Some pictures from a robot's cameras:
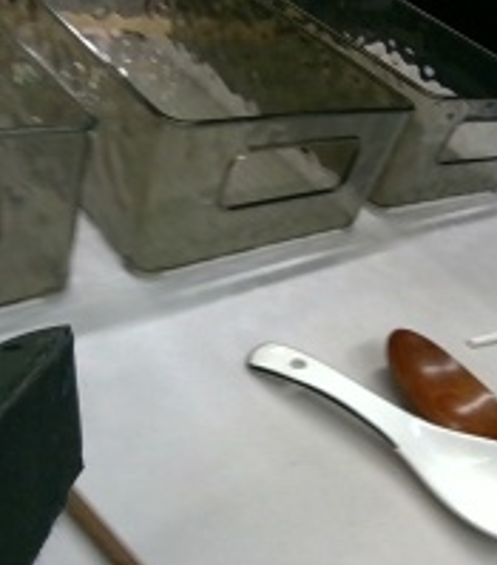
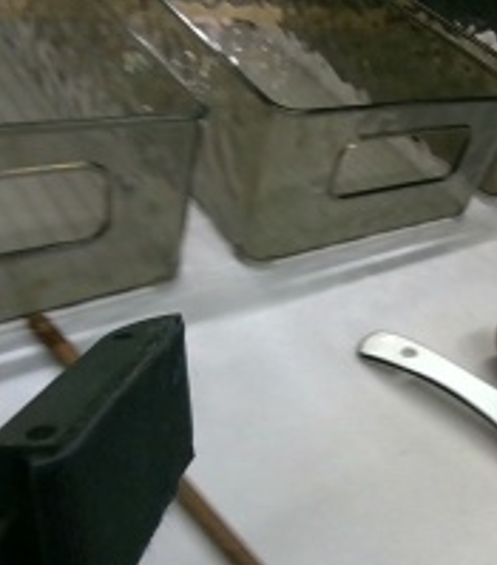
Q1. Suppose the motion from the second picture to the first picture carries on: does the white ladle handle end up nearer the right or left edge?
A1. Left

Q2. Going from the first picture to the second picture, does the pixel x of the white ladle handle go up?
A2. Yes

